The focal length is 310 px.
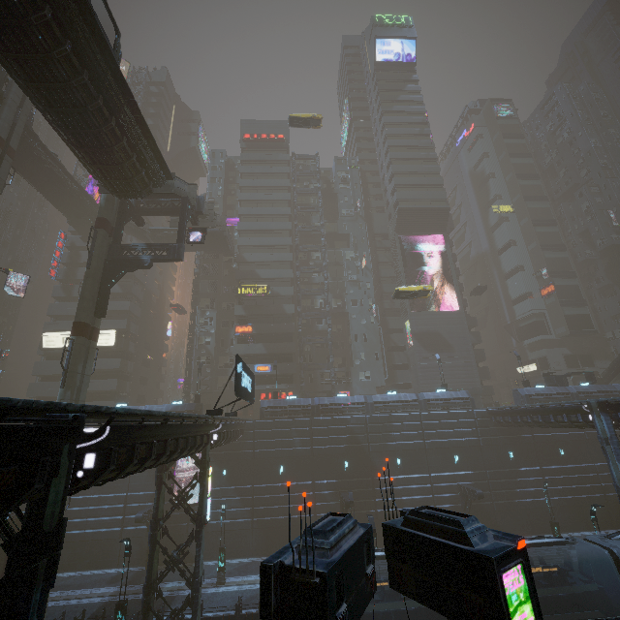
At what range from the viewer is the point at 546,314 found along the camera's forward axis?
198 ft

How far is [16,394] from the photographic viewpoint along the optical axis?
76500mm

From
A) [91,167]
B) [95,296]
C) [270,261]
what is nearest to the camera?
[91,167]

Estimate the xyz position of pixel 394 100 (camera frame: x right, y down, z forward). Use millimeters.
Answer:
(16962, -41968, 62031)

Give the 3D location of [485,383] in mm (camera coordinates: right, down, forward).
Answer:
(42787, 17799, 75438)

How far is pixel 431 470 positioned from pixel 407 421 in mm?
5139

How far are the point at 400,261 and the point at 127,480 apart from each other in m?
47.4

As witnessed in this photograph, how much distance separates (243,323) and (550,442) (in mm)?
40278

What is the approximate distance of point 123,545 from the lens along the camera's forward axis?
28.6 meters

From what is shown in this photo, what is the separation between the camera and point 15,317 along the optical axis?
60781 mm

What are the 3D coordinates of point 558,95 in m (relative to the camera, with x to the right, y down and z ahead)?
(61.27, -52.91, 76.44)

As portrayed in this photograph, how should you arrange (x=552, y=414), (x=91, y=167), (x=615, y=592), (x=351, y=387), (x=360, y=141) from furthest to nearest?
(x=360, y=141) → (x=351, y=387) → (x=552, y=414) → (x=91, y=167) → (x=615, y=592)

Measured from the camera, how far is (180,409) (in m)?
33.2

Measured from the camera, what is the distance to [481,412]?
3416 centimetres

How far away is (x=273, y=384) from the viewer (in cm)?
4372

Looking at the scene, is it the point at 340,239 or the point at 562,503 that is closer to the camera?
the point at 562,503

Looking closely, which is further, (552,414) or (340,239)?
(340,239)

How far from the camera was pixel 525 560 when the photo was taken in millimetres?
5668

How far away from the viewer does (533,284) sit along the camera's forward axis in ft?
205

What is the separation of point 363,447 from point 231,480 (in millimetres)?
13792

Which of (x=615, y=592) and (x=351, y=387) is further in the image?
(x=351, y=387)

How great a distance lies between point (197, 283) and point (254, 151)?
2735 centimetres

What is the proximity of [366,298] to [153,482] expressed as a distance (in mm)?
37795
